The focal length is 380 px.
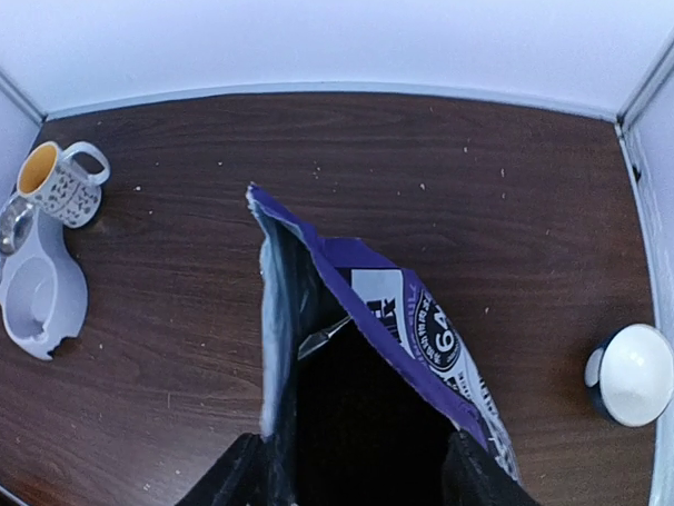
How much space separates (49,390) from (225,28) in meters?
0.587

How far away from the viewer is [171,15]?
1.439 ft

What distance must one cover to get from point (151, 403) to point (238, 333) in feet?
0.483

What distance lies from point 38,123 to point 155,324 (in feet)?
2.034

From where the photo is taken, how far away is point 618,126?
476 mm

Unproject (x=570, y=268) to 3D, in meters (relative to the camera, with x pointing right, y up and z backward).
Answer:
(0.288, -0.020, -0.406)

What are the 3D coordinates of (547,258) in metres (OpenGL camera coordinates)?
(0.258, -0.007, -0.413)

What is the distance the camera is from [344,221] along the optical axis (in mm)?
458

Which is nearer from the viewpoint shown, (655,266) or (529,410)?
(529,410)

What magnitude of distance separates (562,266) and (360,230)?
10.07 inches

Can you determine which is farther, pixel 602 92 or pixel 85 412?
pixel 602 92

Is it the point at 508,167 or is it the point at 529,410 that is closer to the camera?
the point at 529,410

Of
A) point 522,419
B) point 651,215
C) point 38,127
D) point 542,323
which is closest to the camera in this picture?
point 522,419

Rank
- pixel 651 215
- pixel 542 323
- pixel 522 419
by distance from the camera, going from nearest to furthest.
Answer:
pixel 522 419
pixel 542 323
pixel 651 215

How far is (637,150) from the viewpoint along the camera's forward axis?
463mm

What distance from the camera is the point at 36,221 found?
1.494ft

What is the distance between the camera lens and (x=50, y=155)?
0.422 m

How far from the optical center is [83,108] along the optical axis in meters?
0.614

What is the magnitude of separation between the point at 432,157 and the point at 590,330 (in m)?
0.301

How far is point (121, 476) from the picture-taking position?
1.210ft

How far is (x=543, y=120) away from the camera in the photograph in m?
0.486

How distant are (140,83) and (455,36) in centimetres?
53.3

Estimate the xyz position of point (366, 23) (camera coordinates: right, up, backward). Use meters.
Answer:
(0.038, 0.308, -0.443)
